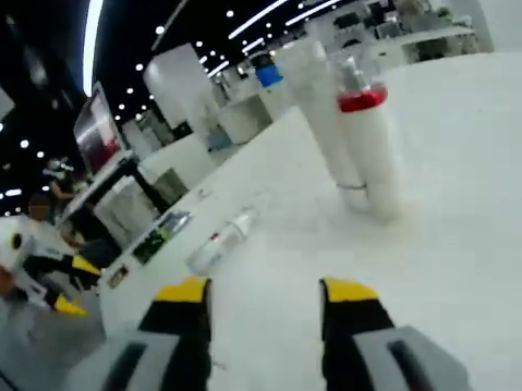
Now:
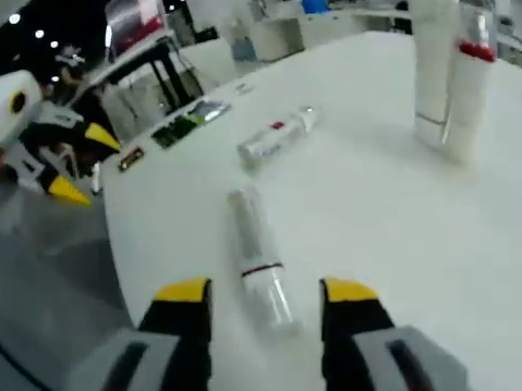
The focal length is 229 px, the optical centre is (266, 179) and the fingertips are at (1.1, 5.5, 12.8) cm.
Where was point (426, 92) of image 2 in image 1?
[334, 162]
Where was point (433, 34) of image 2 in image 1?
[316, 103]
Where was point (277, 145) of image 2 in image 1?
[217, 255]
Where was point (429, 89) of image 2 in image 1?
[336, 159]
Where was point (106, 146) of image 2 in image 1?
[90, 273]
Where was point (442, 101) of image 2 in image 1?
[352, 166]
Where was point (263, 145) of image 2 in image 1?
[205, 257]
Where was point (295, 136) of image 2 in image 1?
[232, 243]
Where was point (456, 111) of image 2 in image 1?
[367, 171]
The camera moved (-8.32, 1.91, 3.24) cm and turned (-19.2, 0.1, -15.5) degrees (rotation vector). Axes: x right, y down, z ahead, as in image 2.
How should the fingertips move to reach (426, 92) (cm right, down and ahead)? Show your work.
Same point in image 1: (334, 162)
Lens distortion: too large to triangulate
Depth by eye ≈ 18.0 cm
Right of the camera ≈ 16.5 cm
Down from the camera ≈ -9.0 cm
Offset = (right, down, depth) - fingertips = (16.5, -9.0, 18.0) - (1.1, 5.5, 12.8) = (15.4, -14.5, 5.2) cm
Would closing now pinch that exact spot? no
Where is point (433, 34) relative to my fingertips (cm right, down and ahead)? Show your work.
Same point in image 1: (316, 103)
Lens distortion: too large to triangulate
Depth by eye ≈ 13.4 cm
Right of the camera ≈ 15.3 cm
Down from the camera ≈ -13.3 cm
Offset = (right, down, depth) - fingertips = (15.3, -13.3, 13.4) - (1.1, 5.5, 12.8) = (14.2, -18.8, 0.6) cm
Would closing now pinch that exact spot? no
